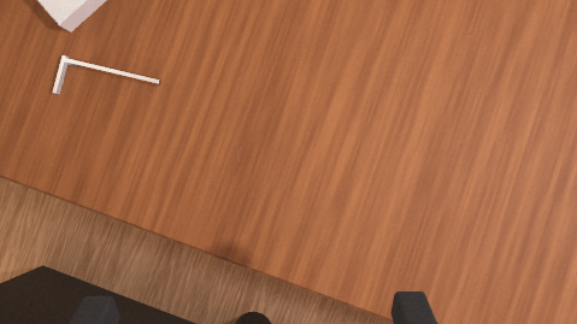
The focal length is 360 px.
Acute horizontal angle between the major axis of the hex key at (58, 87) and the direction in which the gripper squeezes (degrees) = 14
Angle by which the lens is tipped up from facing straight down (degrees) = 1
